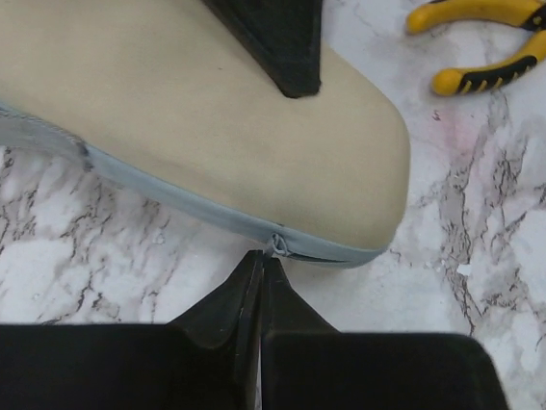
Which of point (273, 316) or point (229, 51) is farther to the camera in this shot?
point (229, 51)

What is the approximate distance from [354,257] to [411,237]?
58mm

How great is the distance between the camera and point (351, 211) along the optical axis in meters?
0.13

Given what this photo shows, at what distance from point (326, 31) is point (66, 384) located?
0.713 ft

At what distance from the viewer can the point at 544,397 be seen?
6.63 inches

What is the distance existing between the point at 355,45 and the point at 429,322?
151mm

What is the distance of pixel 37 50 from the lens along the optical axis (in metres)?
0.12

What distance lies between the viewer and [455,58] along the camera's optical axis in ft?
0.70

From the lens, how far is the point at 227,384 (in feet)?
0.17

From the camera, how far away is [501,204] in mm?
193

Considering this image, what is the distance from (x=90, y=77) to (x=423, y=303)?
6.55 inches

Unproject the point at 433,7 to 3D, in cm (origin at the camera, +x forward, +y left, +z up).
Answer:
(20.3, -8.6, 10.6)

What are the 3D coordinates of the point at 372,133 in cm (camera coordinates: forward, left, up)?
(14.4, -3.8, 2.7)

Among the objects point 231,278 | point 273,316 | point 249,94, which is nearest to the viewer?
point 273,316

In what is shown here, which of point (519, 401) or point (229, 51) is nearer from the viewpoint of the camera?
point (229, 51)

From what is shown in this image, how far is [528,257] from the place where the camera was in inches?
7.34

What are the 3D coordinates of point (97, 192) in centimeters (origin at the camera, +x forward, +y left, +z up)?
(17.5, 8.1, 0.6)

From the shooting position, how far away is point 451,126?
0.20 metres

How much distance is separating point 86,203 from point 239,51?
0.10 metres

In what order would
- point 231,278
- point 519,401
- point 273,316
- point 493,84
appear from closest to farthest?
point 273,316 < point 231,278 < point 519,401 < point 493,84

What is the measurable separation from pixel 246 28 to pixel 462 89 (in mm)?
124

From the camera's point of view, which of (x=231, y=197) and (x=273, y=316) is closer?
(x=273, y=316)

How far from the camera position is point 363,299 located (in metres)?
0.17
